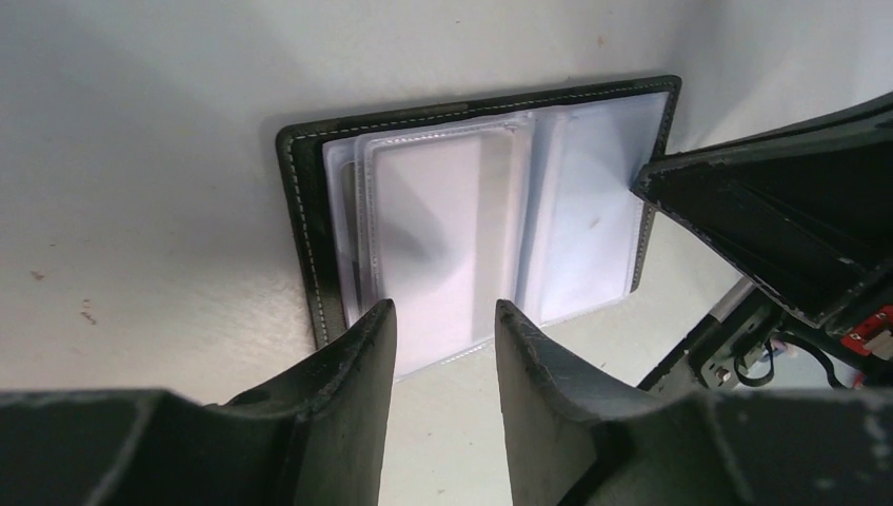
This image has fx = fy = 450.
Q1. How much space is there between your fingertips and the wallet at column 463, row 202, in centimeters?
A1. 3.7 cm.

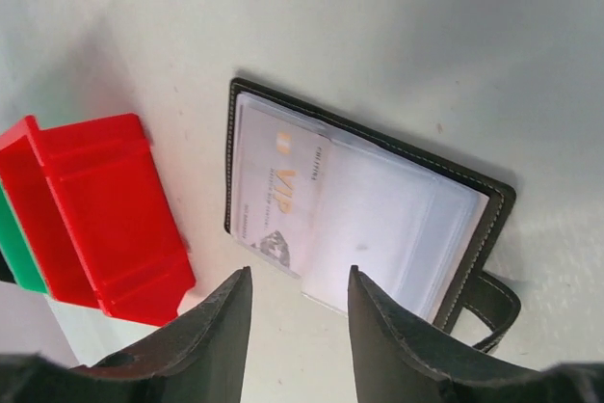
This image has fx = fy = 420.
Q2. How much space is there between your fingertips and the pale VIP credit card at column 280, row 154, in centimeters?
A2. 8.9 cm.

